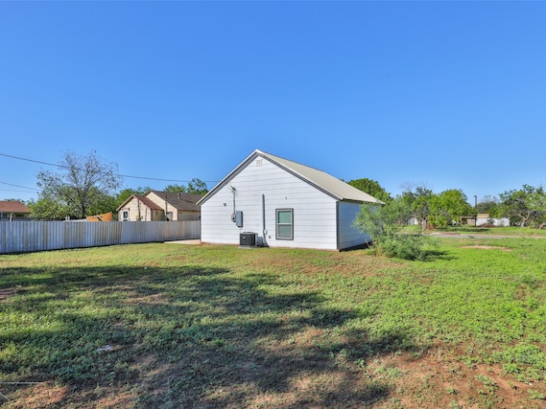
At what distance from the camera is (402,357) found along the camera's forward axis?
325 centimetres

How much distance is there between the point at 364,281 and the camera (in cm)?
674

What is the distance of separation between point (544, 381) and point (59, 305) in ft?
22.2

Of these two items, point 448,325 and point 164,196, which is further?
point 164,196

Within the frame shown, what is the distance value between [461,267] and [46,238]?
55.5 ft

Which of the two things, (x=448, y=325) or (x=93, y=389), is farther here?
(x=448, y=325)

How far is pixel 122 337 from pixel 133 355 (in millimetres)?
610

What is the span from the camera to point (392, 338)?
12.2ft

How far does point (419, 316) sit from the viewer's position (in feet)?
14.5

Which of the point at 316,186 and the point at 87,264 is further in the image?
the point at 316,186

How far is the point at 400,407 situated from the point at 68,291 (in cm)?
638

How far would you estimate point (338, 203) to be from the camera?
11921 mm

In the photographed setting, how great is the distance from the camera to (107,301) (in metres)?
5.30

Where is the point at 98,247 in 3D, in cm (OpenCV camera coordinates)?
(-896, 222, 1468)

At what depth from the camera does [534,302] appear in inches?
201

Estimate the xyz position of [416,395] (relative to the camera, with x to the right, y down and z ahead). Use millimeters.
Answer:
(1295, 1720, 2598)

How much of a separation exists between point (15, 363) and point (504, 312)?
662 cm

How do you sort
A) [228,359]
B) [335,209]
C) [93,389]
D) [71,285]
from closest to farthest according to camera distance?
[93,389] → [228,359] → [71,285] → [335,209]

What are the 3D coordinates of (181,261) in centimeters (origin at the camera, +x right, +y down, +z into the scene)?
(-310, 196, 976)

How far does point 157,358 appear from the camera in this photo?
322cm

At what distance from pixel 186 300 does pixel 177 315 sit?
2.76ft

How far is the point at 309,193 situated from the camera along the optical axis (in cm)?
1247

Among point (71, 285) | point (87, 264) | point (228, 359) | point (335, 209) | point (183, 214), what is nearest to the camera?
point (228, 359)
